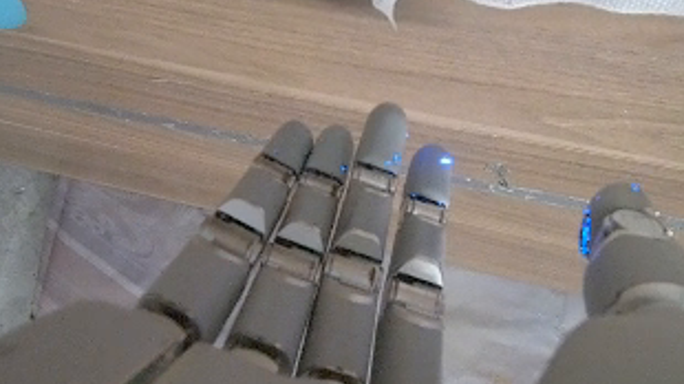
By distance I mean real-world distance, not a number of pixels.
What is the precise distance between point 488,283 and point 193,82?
1.350ft

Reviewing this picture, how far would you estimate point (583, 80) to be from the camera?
0.226 m

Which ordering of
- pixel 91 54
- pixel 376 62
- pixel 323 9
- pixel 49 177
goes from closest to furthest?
pixel 323 9
pixel 376 62
pixel 91 54
pixel 49 177

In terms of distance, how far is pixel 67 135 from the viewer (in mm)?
522

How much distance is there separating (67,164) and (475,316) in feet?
1.739

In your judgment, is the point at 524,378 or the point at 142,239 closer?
the point at 524,378

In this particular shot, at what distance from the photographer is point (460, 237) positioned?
487 mm

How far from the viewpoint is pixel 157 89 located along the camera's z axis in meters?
0.358

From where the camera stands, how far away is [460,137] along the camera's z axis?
305mm

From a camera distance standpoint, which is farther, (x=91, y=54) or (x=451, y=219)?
(x=451, y=219)

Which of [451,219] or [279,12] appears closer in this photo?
[279,12]

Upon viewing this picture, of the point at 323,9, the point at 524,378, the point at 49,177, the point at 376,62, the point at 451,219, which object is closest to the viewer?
the point at 323,9

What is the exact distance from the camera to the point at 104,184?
676 millimetres

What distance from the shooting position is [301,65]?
0.916 feet

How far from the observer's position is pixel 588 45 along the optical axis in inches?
8.15

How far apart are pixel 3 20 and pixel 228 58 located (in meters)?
0.142

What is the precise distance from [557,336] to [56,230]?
67.0cm

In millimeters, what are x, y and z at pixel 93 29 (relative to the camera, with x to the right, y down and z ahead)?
(-144, -85, 308)

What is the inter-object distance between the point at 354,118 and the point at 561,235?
0.703 ft

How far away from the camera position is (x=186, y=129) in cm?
41.4

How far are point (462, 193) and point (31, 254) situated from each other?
723 millimetres

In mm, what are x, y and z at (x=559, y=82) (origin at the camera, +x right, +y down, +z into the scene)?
(101, -45, 232)

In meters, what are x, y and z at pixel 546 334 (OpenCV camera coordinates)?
(0.243, 0.157, 0.556)
